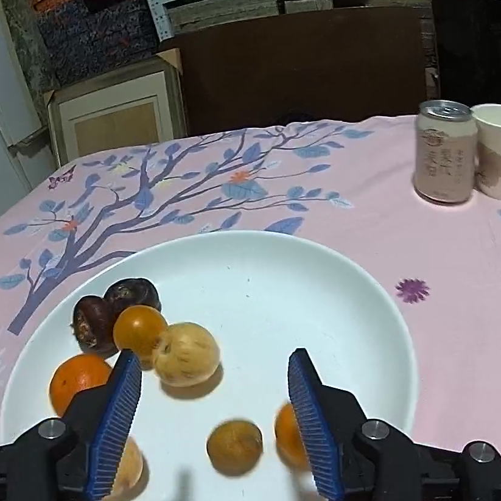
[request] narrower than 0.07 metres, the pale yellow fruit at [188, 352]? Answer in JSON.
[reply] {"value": true}
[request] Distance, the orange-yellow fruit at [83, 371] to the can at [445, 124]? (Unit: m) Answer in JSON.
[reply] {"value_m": 0.345}
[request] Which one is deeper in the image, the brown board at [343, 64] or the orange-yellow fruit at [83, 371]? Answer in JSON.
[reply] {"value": "brown board"}
